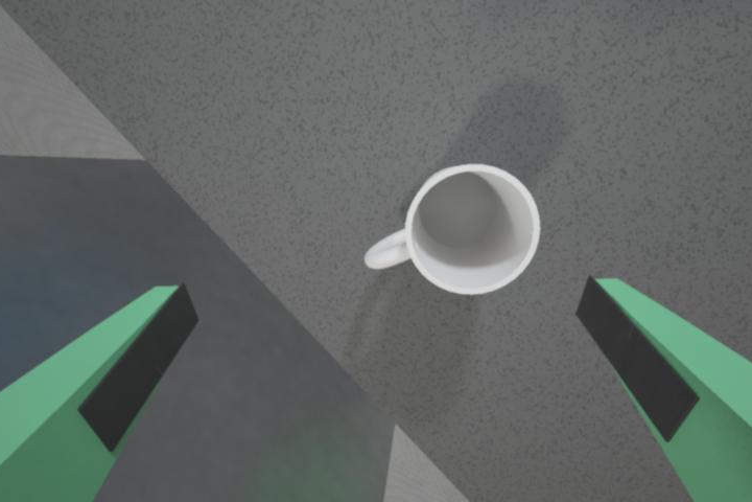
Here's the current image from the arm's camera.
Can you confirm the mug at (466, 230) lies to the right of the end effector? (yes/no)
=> yes
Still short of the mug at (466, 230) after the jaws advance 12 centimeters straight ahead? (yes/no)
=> yes
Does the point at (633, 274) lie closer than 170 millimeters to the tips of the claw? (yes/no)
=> no
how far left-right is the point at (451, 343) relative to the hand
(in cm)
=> right: 6.0 centimeters
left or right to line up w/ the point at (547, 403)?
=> right
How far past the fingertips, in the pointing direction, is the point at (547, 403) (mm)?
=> 137 millimeters
